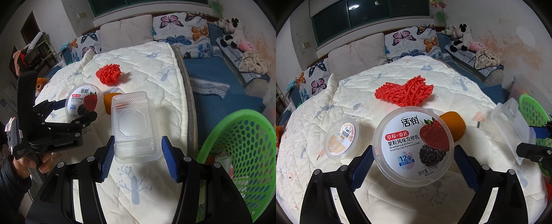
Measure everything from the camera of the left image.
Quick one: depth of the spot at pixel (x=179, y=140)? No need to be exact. 15 centimetres
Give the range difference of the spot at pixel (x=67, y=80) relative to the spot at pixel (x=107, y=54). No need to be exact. -6 centimetres
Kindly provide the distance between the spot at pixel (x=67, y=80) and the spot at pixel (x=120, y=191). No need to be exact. 43 centimetres
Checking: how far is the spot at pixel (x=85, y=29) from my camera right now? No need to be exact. 121 centimetres
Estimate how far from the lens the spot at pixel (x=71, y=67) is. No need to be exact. 48 centimetres
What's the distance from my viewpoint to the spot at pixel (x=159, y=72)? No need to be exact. 25 centimetres
